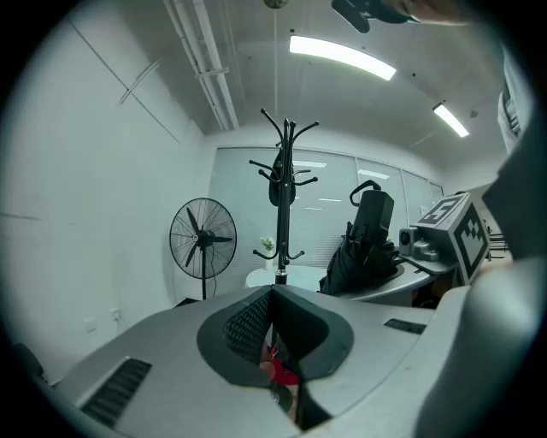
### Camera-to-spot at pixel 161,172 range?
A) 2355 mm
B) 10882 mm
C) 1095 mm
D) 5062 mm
C

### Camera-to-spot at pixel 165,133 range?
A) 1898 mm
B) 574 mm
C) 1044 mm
C

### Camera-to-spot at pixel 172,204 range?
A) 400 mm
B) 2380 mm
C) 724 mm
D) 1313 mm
D

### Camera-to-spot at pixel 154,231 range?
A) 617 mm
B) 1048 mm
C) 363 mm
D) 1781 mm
B

